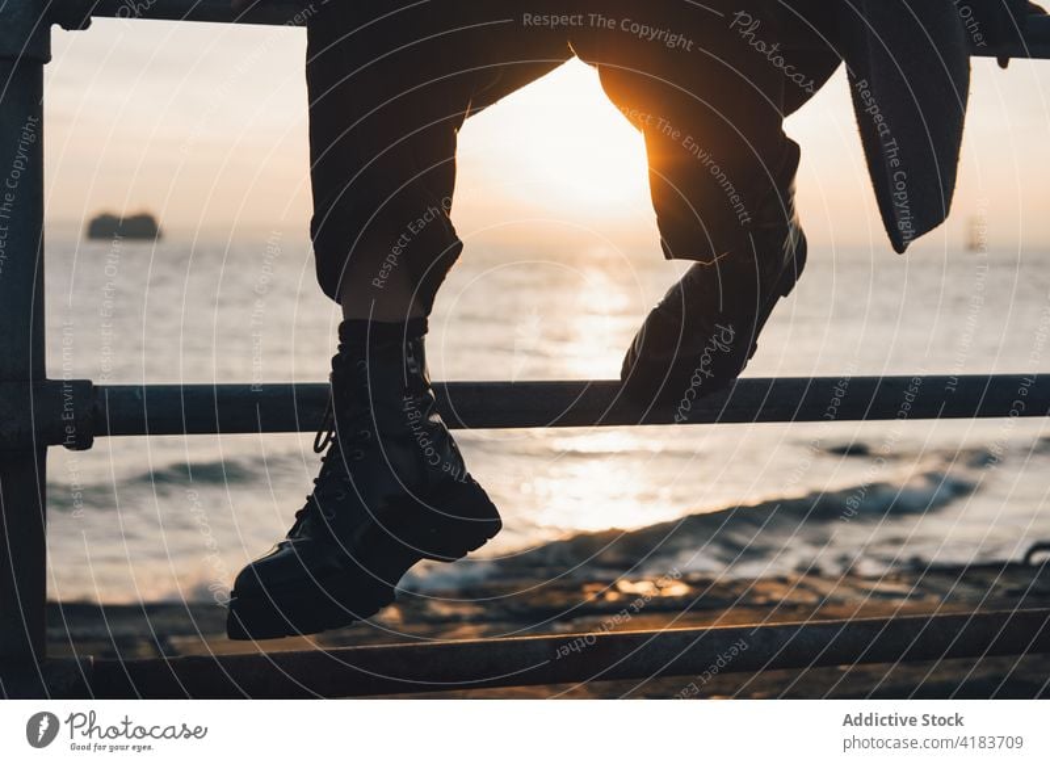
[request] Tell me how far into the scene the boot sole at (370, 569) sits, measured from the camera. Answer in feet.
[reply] Approximately 5.0 ft
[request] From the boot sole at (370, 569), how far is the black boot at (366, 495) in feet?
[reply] Approximately 0.2 ft
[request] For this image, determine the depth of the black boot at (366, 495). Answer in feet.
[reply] Approximately 5.1 ft
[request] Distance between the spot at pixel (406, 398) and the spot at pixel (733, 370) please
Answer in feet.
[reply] Approximately 1.1 ft
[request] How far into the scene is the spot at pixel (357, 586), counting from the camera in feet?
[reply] Approximately 5.0 ft
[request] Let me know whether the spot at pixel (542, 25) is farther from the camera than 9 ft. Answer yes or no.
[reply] No
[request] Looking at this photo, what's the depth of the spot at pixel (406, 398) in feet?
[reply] Approximately 5.1 ft
